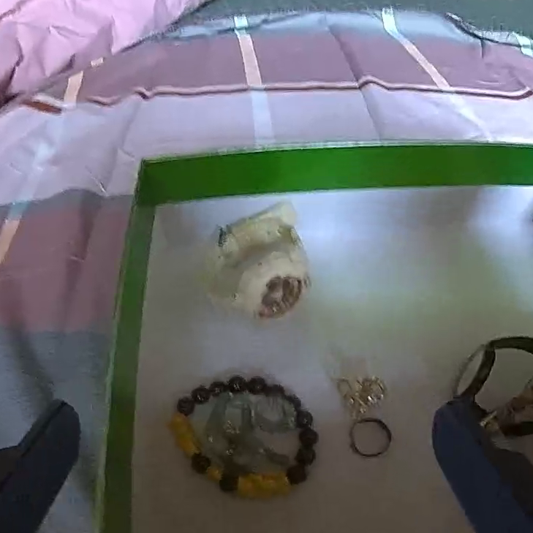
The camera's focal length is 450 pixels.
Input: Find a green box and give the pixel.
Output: (350, 166)
